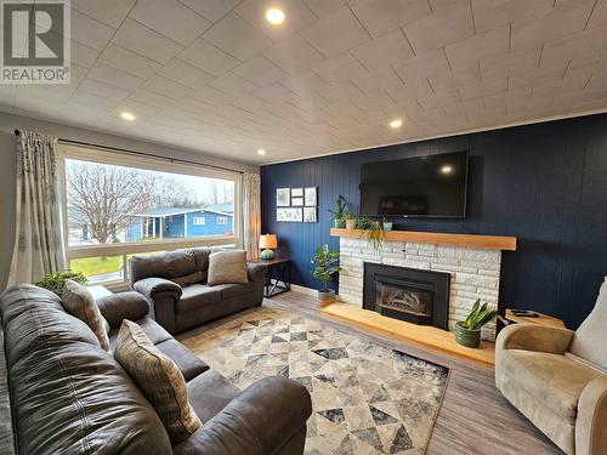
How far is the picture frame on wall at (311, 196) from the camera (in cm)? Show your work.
Edge pixels: (310, 186), (310, 207)
Actual span ~ 36.1 cm
Span in pixels = 207 - 186 = 21 px
Focal length ~ 240 px
Distance = focal length * actual span / span in pixels = 240 * 36.1 / 21 = 412.6 cm
